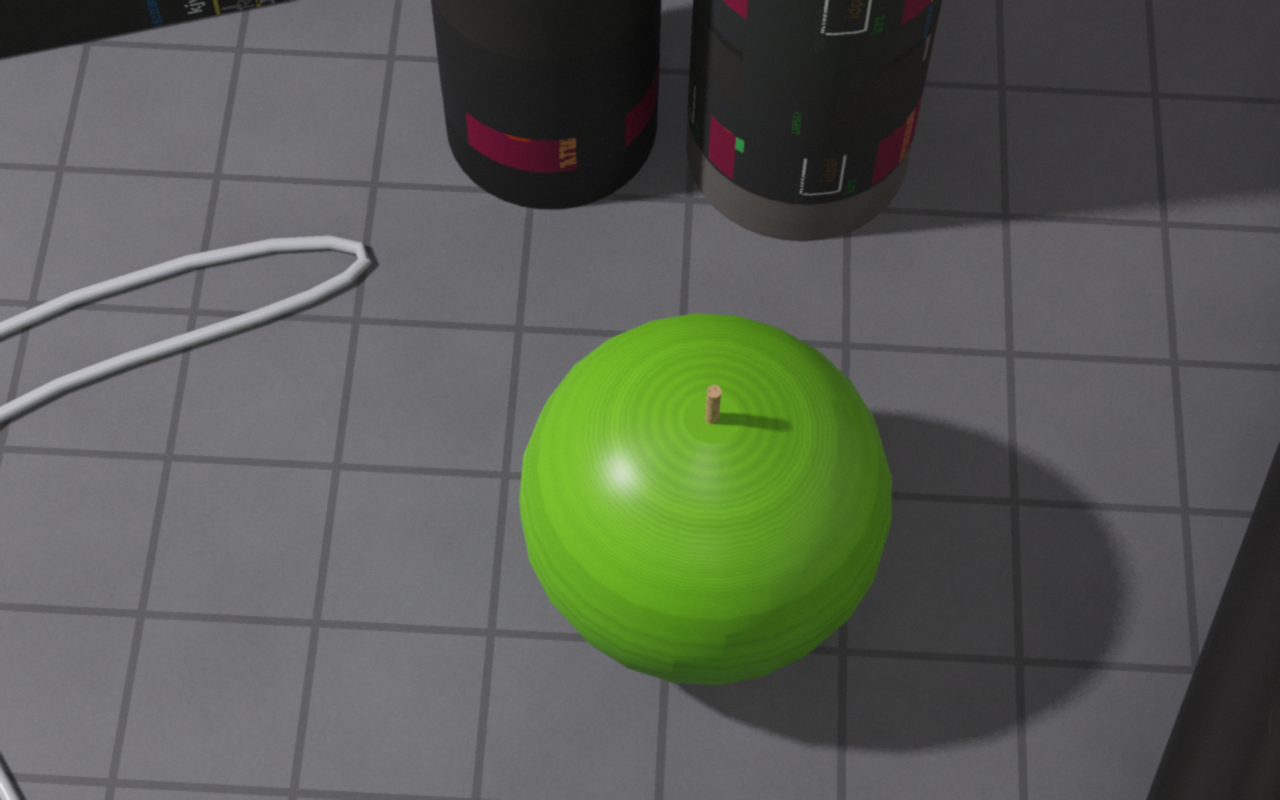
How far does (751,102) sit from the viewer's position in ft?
1.476

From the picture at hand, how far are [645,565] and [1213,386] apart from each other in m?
0.151

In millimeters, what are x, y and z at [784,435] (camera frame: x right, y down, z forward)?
(26, 6, 394)

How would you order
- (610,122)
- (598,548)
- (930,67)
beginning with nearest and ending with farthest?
(598,548) < (610,122) < (930,67)

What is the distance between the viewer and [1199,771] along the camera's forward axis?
16.03 inches

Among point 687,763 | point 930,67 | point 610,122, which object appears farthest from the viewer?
point 930,67

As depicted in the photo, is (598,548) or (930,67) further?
(930,67)

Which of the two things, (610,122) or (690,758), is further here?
(610,122)

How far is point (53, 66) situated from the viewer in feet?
1.673

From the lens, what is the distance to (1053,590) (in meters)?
0.450

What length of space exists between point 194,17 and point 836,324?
169mm

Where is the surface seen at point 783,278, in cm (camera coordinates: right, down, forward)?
(3.2, -2.7, 48.5)

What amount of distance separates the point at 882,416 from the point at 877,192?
51 mm

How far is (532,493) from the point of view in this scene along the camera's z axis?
40.8cm

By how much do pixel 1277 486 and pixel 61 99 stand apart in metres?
0.283

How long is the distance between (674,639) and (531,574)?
61 mm

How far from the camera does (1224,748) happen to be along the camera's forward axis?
1.338ft

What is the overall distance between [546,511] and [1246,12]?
0.229 meters

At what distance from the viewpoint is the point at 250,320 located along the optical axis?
47.5cm

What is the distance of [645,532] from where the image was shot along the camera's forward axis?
1.279 feet

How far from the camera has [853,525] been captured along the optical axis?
399 millimetres

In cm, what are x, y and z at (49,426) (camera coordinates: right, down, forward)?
(-12.5, 0.6, 46.5)

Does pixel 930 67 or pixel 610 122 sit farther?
pixel 930 67
